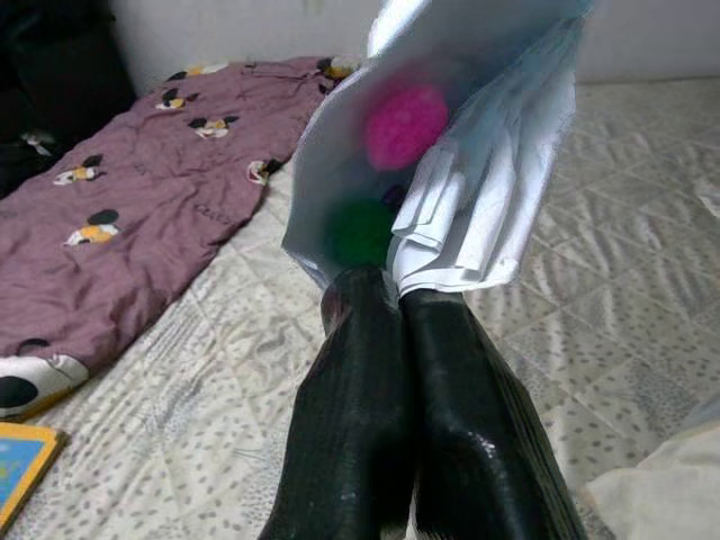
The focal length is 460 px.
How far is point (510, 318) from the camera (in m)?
0.573
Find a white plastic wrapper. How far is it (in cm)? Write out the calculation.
Pixel: (498, 56)
Endpoints: (310, 123), (552, 157)
Apparent size = sqrt((552 - 310)^2 + (157 - 123)^2) = 244 px
Actual size: about 5.0 cm
Depth = focal length * actual size / apparent size = 460 * 5.0 / 244 = 9.4 cm
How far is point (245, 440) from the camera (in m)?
0.481
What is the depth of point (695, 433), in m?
0.342
